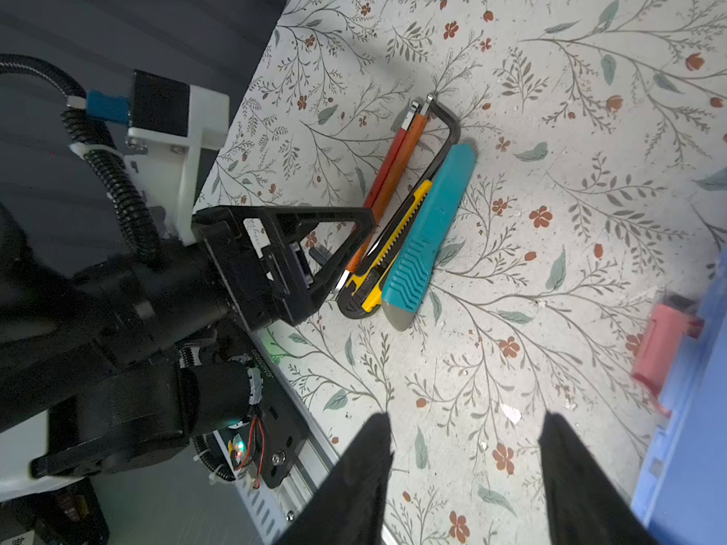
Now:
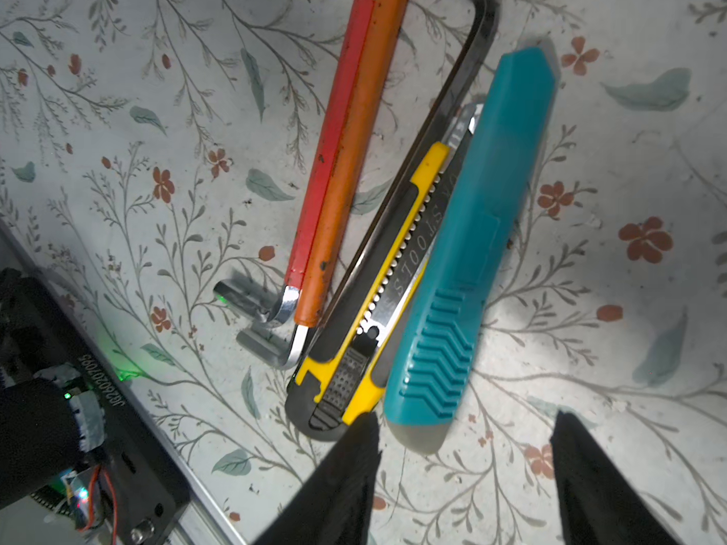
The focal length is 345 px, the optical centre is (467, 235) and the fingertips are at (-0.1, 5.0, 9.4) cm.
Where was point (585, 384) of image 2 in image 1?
[524, 296]
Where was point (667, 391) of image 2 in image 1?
[562, 290]
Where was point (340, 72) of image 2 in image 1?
[385, 162]
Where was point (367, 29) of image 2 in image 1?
[401, 143]
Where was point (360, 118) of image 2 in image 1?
[392, 178]
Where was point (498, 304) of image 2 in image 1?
[478, 264]
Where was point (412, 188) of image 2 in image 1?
[412, 198]
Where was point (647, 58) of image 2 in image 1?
[530, 140]
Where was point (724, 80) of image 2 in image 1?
[560, 143]
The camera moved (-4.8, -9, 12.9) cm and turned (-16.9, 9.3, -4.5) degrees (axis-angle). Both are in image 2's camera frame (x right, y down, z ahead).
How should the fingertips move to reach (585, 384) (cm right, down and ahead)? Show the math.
Match in image 1: (524, 296)
Lens distortion: small
Without the rotation = (524, 296) rotated by (16.9, -9.3, 4.5) degrees = (466, 195)
Shift in y = 195 − 384 = -189 px
Pixels from centre = 195 − 235 = -40 px
Depth = (focal length × move down − pixels from centre × move ahead) ÷ shift = (345 × (-9) − (-40) × 12.9) ÷ (-189) = (-3105 − (-516)) ÷ (-189) = -2589 ÷ (-189) = 13.7 cm
Right of the camera ≈ 4.7 cm
Down from the camera ≈ 5.6 cm
Offset = (right, down, depth) − fingertips = (4.7, 5.6, 13.7) − (-0.1, 5.0, 9.4) = (4.8, 0.6, 4.3) cm
Between the fingers? no
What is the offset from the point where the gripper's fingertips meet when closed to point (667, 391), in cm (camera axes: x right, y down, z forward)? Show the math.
Match in image 1: (562, 290)
Lens distortion: small
Without the rotation = (562, 290) rotated by (16.9, -9.3, 4.5) degrees = (503, 192)
Shift in y = 192 − 391 = -199 px
Pixels from centre = 192 − 235 = -43 px
Depth = (focal length × move down − pixels from centre × move ahead) ÷ shift = (345 × (-9) − (-43) × 12.9) ÷ (-199) = (-3105 − (-554.7)) ÷ (-199) = -2550.3 ÷ (-199) = 12.8 cm
Right of the camera ≈ 7.5 cm
Down from the camera ≈ 5.5 cm
Offset = (right, down, depth) − fingertips = (7.5, 5.5, 12.8) − (-0.1, 5.0, 9.4) = (7.6, 0.5, 3.4) cm
Between the fingers? no
